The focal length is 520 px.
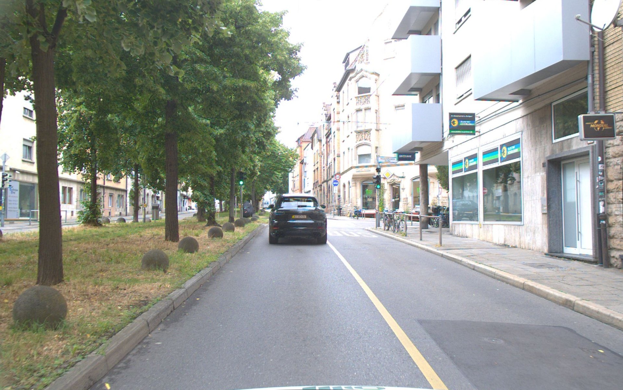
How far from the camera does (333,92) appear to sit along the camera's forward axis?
68646mm

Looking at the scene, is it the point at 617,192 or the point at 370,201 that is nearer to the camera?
the point at 617,192

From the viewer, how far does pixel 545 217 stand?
14148mm

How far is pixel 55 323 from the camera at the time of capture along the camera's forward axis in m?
5.10

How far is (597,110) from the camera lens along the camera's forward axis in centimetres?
1143

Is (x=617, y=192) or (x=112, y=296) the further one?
(x=617, y=192)

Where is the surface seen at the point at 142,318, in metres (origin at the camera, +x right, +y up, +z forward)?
(-2.00, -1.38, 6.01)

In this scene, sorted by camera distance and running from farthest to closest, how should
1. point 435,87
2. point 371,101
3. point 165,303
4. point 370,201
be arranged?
point 370,201
point 371,101
point 435,87
point 165,303

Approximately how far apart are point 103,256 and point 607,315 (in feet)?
29.7

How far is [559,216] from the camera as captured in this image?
13.6 metres

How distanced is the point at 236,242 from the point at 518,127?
9.15m

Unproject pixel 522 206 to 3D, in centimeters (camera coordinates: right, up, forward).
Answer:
(607, -41, 1541)

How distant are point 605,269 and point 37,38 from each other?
10.8m

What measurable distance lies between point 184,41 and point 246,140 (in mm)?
15673

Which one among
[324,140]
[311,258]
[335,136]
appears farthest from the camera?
[324,140]

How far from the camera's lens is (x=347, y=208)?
57.3m

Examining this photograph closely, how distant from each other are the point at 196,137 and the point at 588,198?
1017 cm

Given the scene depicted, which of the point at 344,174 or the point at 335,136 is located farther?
the point at 335,136

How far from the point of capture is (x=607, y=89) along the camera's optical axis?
37.3ft

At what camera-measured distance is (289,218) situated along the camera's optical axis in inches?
657

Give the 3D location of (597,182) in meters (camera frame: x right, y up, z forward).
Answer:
(6.24, 0.19, 11.64)

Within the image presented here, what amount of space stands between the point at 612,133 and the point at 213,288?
8.21 meters

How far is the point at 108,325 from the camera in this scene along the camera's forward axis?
205 inches
